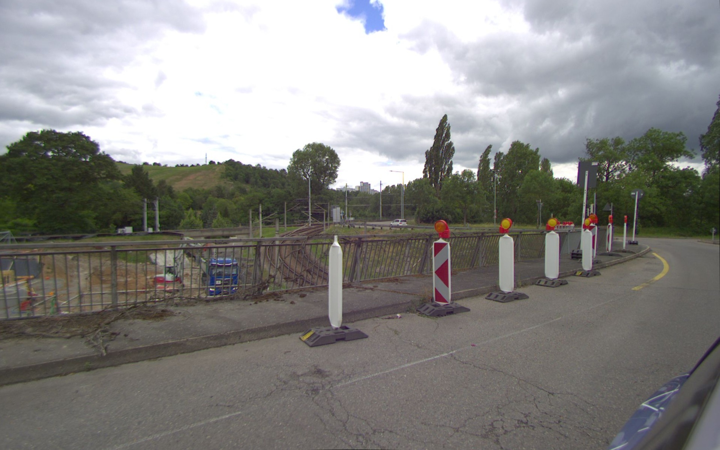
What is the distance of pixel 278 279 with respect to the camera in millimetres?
6759

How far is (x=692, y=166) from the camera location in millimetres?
57104

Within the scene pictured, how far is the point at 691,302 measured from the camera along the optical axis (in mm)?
6809

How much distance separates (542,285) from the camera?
9390 millimetres

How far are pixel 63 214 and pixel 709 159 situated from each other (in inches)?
4666

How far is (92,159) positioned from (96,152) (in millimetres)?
1668

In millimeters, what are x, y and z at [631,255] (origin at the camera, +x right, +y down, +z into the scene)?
(10708, 1307, 14428)

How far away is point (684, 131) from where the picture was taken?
6084 cm

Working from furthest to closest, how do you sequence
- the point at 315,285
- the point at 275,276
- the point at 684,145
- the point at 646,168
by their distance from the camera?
the point at 684,145
the point at 646,168
the point at 315,285
the point at 275,276

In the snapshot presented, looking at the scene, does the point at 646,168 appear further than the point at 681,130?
No

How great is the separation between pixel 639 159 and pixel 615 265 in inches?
2384

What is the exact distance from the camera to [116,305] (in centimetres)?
3039

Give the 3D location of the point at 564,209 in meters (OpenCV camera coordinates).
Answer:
(42.78, -2.18, 75.91)

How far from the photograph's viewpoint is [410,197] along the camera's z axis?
241 feet

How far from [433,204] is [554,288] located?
64.6 m

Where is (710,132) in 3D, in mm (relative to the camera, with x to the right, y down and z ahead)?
(60817, -14573, 63673)

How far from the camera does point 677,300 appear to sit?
6.91m

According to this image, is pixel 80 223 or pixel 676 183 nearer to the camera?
pixel 676 183

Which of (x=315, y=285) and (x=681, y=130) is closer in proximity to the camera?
(x=315, y=285)

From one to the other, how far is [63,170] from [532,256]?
260 feet

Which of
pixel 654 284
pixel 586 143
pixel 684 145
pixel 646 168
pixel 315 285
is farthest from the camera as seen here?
pixel 586 143

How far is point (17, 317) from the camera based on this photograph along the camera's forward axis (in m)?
27.2

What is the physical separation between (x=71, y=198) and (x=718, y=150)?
11146 cm
